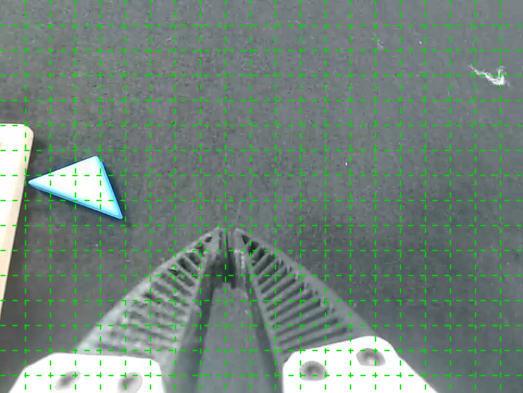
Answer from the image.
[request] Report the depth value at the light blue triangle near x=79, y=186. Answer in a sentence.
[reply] The light blue triangle near x=79, y=186 is at a depth of 18.1 centimeters.
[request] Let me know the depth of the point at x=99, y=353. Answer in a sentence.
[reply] The distance from the camera to the point at x=99, y=353 is 8.1 centimeters.
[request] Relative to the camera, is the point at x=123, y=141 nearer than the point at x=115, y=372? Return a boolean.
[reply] false
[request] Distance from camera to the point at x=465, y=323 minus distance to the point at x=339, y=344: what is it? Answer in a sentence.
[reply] How much farther the point at x=465, y=323 is than the point at x=339, y=344 from the camera: 9.7 centimeters.
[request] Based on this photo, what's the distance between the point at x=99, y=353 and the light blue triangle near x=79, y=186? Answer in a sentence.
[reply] As the crow flies, the point at x=99, y=353 to the light blue triangle near x=79, y=186 is 11.9 centimeters.
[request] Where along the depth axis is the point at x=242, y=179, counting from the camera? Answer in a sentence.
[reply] The point at x=242, y=179 has a depth from the camera of 19.5 centimeters.
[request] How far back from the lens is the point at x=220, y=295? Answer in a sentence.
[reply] From where the picture was taken, the point at x=220, y=295 is about 17.5 centimeters away.
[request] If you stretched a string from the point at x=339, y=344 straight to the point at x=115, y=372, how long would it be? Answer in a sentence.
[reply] In the real scene, the point at x=339, y=344 and the point at x=115, y=372 are separated by 4.6 centimeters, point to point.
